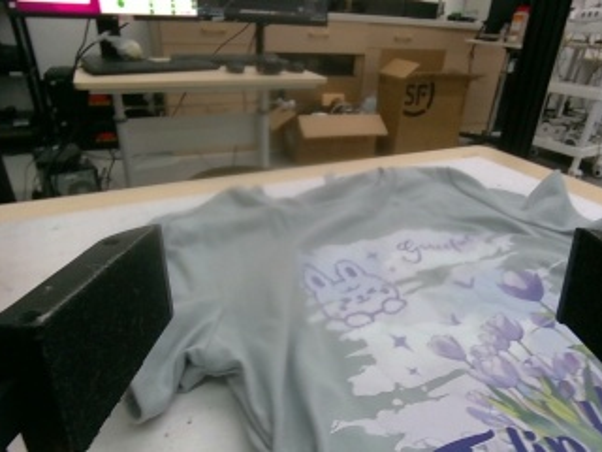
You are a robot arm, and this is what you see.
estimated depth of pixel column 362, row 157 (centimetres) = 251
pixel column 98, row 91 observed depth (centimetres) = 122
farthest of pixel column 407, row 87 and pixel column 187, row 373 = pixel column 407, row 87
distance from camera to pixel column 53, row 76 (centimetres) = 242
